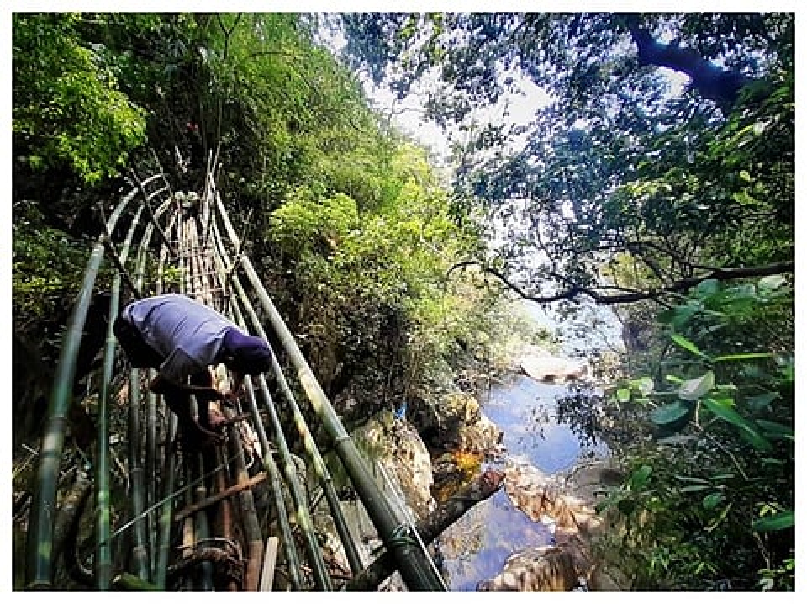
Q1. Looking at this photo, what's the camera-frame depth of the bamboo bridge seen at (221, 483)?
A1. 312.3 cm.

